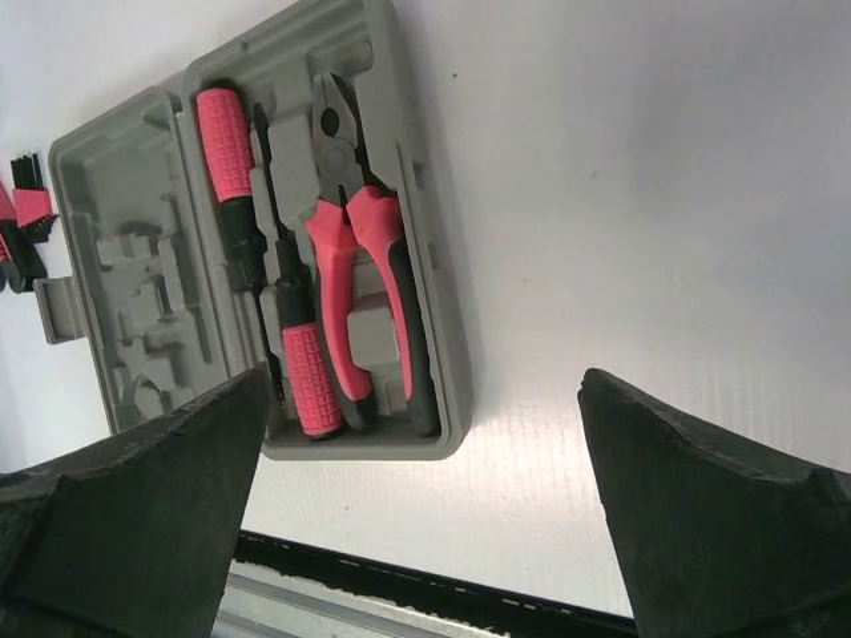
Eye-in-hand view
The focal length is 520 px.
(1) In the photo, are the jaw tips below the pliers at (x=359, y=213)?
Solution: yes
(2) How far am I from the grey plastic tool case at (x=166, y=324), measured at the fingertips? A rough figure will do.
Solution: 0.22 m
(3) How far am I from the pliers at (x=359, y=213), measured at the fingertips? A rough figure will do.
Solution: 0.10 m
